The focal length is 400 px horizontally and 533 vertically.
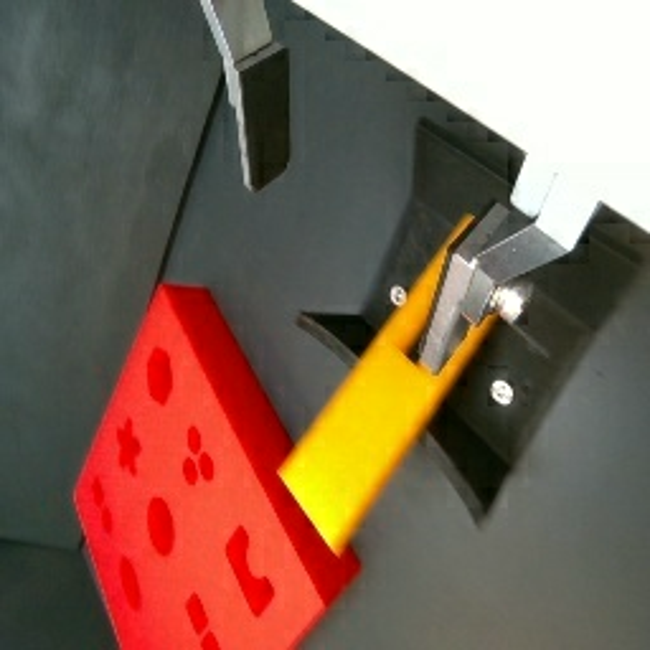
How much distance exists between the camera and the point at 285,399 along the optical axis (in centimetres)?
32.3

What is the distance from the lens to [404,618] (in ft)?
0.872

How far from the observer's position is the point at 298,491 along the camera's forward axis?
0.611 feet

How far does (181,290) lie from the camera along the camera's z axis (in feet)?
1.141

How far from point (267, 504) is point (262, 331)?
112 millimetres

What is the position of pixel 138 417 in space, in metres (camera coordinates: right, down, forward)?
(-0.160, 0.060, 0.353)

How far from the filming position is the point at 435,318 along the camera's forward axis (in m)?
0.122

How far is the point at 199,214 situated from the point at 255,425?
17.2cm

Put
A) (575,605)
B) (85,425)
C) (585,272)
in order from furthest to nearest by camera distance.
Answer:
(85,425) > (575,605) > (585,272)

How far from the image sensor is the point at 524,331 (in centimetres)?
21.9

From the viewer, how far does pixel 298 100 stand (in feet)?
1.037

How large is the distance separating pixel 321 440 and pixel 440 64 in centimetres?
14.4

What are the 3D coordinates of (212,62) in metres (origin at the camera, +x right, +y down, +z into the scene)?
(-0.093, -0.177, 0.350)

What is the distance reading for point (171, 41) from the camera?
0.340m

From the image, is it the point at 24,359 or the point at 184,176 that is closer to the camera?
the point at 184,176

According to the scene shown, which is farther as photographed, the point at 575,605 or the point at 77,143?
the point at 77,143

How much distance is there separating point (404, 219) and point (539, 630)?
0.197 m

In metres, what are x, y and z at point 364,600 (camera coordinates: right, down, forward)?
(0.034, 0.147, 0.283)

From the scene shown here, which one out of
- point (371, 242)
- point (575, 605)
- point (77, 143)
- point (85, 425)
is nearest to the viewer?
point (575, 605)

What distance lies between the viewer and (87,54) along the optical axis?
1.094 ft

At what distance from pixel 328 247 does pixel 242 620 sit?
0.212 meters

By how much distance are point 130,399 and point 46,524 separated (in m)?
0.249

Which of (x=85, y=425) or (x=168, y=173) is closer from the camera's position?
(x=168, y=173)
